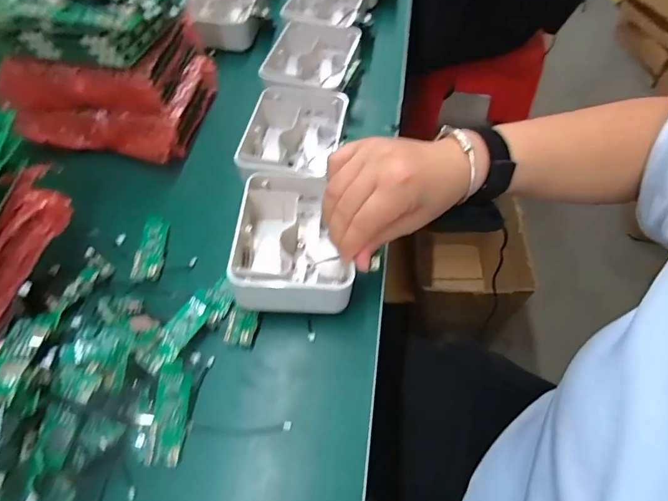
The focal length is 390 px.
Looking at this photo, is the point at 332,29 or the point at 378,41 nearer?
the point at 332,29

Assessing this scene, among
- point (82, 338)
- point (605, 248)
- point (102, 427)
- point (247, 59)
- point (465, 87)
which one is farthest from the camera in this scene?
point (465, 87)

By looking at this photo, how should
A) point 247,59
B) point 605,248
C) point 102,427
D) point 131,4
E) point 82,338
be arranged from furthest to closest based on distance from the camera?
point 605,248 > point 247,59 > point 131,4 > point 82,338 > point 102,427

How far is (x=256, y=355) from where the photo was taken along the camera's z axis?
1.088 ft

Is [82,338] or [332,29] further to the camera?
[332,29]

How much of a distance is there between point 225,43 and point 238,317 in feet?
1.30

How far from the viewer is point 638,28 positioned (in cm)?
140.3

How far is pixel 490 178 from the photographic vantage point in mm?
322

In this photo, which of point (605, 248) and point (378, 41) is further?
point (605, 248)

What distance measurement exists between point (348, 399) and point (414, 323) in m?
0.64

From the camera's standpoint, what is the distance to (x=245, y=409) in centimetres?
30.8

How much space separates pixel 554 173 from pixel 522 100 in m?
1.28

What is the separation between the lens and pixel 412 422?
0.49 m

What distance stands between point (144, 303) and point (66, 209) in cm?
10.1

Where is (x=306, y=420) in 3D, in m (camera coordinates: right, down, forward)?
(-0.021, 0.130, 0.305)

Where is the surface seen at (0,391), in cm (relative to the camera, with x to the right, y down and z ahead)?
(-22.1, 9.3, 27.2)

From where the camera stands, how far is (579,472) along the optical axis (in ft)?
0.81

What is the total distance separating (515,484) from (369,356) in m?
0.19

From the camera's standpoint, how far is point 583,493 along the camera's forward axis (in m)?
0.24

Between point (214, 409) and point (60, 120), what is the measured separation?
355 mm

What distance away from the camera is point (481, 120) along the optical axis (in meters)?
1.52

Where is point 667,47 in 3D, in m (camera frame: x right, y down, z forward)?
(1.180, -0.719, 1.340)

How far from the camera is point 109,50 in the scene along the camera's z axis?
37.1 centimetres
